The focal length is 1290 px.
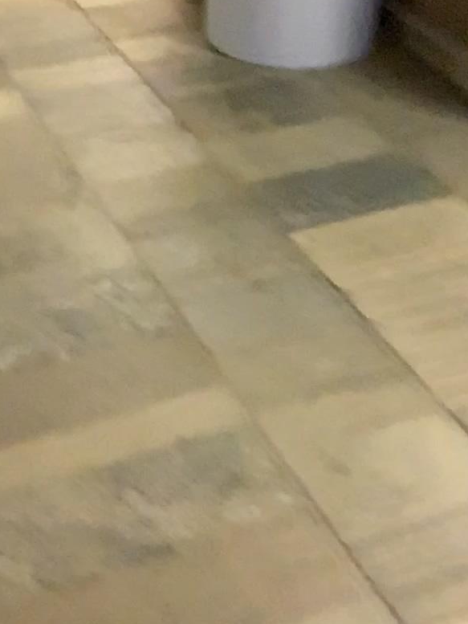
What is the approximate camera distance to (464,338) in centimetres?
231

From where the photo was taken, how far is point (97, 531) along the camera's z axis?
1.91m

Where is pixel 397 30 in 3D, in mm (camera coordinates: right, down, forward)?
(422, -714, 3260)

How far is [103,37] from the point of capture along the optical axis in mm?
3272

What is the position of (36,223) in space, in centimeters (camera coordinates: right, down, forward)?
(-39, -17, 255)

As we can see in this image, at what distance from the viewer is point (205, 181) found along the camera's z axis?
271cm

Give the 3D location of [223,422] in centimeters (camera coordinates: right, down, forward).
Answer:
(-2, 18, 211)

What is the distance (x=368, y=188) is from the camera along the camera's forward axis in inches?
107

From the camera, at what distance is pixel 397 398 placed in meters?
2.17

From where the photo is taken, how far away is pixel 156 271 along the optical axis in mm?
2441

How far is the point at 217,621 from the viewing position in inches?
70.5

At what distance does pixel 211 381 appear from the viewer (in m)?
2.20
